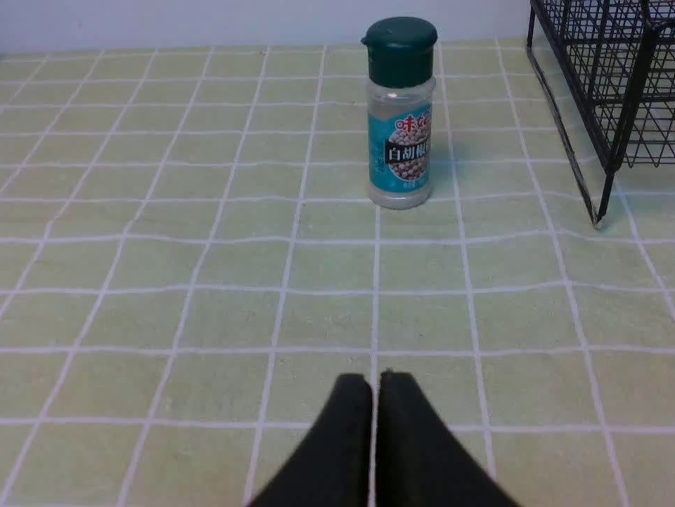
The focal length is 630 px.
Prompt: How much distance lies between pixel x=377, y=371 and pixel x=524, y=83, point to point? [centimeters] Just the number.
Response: 30.1

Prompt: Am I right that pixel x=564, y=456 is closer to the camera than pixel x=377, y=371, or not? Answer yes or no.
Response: Yes

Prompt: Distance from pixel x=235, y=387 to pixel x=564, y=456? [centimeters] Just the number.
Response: 14.4

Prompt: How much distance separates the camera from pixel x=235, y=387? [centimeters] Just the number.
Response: 29.0

